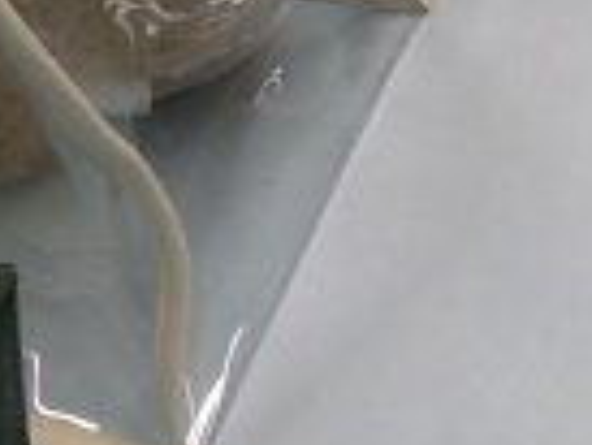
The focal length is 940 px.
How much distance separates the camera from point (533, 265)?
30.9cm

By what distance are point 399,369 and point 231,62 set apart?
13.6 centimetres

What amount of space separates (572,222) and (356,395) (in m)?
0.102

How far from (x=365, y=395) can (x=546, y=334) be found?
0.198ft

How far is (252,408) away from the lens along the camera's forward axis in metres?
0.275

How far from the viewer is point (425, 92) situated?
14.60 inches

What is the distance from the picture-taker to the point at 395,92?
372 mm

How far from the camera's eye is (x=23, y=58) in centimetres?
17.8

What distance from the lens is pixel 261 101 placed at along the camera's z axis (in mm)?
371

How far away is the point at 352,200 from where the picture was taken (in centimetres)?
33.2

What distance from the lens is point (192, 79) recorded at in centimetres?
33.5

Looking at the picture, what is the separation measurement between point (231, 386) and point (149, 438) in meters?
0.029

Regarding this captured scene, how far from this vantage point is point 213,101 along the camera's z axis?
14.67 inches

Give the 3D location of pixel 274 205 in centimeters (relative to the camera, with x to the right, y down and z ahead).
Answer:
(-0.8, -0.6, 33.3)

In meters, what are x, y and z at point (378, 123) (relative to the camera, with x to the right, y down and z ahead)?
(0.031, -0.038, 0.360)

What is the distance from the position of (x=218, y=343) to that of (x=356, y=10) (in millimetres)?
182

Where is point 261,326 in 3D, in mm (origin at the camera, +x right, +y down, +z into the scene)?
(-11, 33, 296)

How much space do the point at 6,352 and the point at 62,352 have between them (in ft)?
0.687
